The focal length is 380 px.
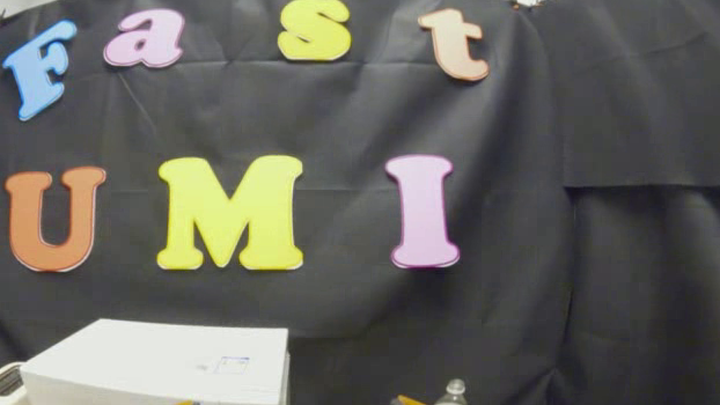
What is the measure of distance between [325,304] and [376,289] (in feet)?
0.423

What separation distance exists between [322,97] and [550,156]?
0.637 m

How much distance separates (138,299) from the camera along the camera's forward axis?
2.440ft

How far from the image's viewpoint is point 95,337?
509mm

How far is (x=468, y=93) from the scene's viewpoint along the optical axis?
37.20 inches

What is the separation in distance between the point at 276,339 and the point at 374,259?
34.3 centimetres

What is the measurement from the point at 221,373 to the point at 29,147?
2.842 feet

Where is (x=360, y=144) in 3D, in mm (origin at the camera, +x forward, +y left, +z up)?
(906, -5, 164)

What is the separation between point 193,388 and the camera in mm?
391

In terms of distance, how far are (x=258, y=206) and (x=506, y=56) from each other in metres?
0.860

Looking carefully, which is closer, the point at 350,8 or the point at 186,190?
the point at 186,190

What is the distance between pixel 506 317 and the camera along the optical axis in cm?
88.6

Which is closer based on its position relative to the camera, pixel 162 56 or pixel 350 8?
pixel 162 56

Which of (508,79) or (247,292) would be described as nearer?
(247,292)

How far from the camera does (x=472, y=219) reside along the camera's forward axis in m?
0.911

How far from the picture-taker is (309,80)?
35.22 inches

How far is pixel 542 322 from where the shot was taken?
0.887 m

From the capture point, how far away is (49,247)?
0.688 m

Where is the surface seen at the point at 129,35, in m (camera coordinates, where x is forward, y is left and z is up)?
(0.792, 0.593, 0.575)

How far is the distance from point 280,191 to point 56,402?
0.698 meters

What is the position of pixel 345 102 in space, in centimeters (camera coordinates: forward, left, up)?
(91.4, 2.7, 29.1)
